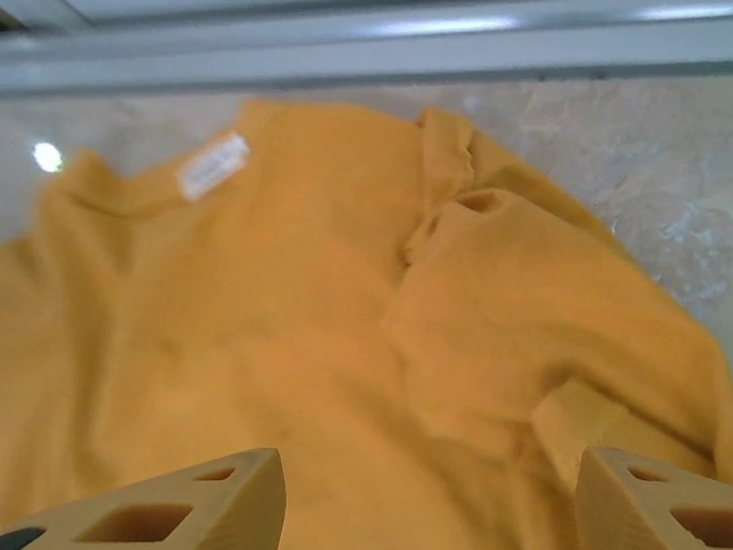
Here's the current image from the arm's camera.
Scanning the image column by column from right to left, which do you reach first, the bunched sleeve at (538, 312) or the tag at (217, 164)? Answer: the bunched sleeve
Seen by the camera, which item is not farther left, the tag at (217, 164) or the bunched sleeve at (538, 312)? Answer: the bunched sleeve
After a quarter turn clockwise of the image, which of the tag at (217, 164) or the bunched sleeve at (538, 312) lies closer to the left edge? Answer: the bunched sleeve
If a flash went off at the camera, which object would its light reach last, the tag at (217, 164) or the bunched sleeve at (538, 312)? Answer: the tag
